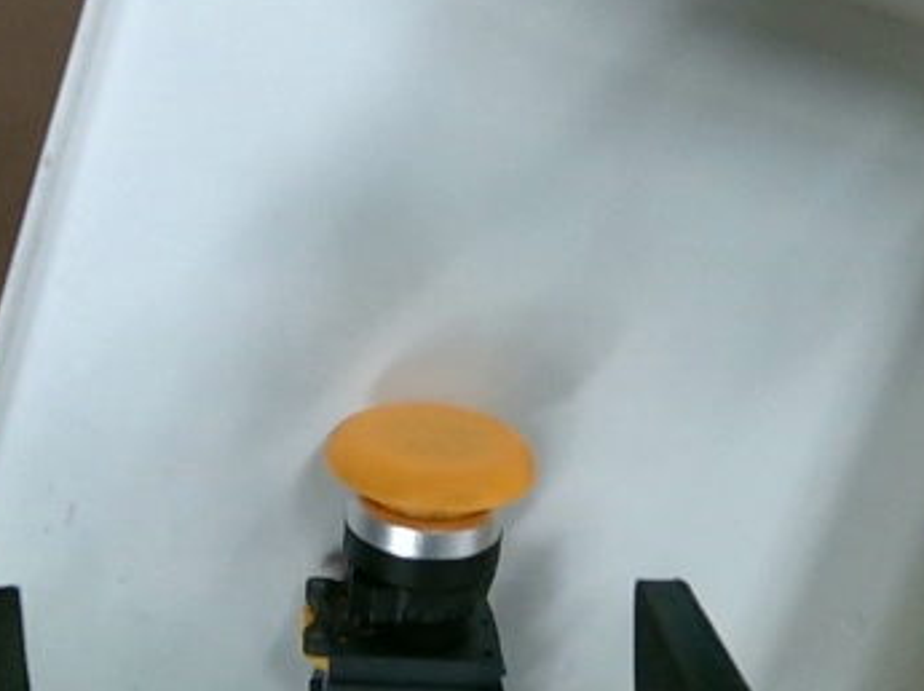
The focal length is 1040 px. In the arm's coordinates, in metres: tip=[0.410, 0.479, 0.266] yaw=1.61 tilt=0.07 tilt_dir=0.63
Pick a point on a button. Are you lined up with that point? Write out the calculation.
Button: at (427, 462)
Where the gripper would land: (333, 483)
Error right in the image ≈ 0.017 m
Error up in the image ≈ 0.016 m
Image right, in the arm's axes = (cos(yaw), sin(yaw)) = (cos(1.61), sin(1.61)) = (-0.039, 0.999)
Image up, in the arm's axes = (-sin(yaw), cos(yaw)) = (-0.999, -0.039)
Move = error right × image right + error up × image up = 0.017 × (-0.039, 0.999) + 0.016 × (-0.999, -0.039) = (-0.017, 0.016) m
Goal = tip + move = (0.410, 0.479) + (-0.017, 0.016) = (0.393, 0.495) m
Length of the move = √((-0.017)² + 0.016²) = 0.023 m
Lined up (within 0.02 m)? 0.023 ≥ 0.02, so no
